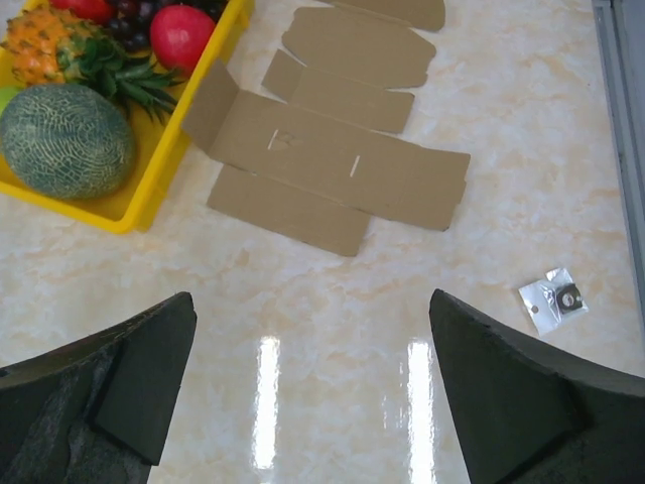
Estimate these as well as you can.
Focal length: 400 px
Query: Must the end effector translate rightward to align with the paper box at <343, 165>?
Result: Yes
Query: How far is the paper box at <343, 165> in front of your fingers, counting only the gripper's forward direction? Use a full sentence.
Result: The axial distance from the jaws to the paper box at <343, 165> is 29.2 cm.
